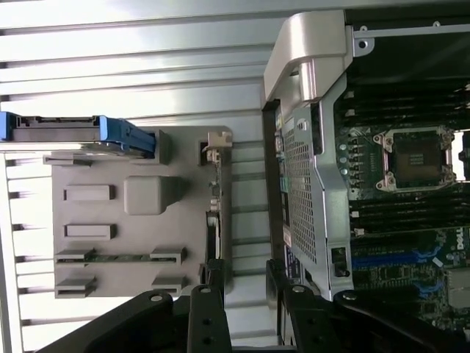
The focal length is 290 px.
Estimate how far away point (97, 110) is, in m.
0.358
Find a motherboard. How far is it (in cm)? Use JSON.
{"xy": [402, 134], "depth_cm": 34.2}
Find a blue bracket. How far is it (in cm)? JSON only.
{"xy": [120, 132], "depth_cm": 20.6}
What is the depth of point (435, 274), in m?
0.349
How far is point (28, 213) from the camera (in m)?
0.361
